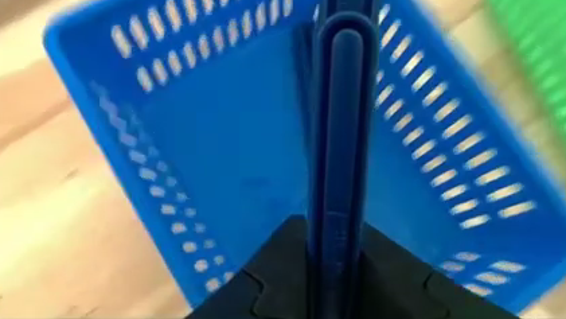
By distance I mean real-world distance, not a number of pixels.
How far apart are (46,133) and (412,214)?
0.525 ft

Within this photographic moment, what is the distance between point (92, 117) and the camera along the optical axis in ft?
0.43

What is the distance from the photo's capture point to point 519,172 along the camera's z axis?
138mm

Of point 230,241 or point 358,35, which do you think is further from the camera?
point 230,241

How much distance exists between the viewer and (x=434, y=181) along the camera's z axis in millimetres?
179

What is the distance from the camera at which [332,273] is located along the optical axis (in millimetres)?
81

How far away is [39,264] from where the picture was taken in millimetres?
174

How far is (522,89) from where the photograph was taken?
0.671ft

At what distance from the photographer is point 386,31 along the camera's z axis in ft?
0.52

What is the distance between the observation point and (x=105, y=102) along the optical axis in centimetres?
14.9

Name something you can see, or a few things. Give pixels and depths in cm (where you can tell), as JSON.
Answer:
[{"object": "blue basket", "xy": [190, 202]}, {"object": "blue toothbrush", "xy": [336, 120], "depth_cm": 7.1}]

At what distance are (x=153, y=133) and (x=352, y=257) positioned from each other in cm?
12.7

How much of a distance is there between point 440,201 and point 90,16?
149 millimetres

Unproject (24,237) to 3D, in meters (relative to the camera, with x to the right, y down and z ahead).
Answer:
(-0.105, 0.032, 0.176)

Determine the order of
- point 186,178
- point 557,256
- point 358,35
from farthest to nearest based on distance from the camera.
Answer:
point 186,178 → point 557,256 → point 358,35

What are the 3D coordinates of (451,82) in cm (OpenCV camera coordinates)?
(5.5, -2.5, 14.2)

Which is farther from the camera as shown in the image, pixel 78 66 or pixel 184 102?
pixel 184 102

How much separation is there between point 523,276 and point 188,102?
0.14m
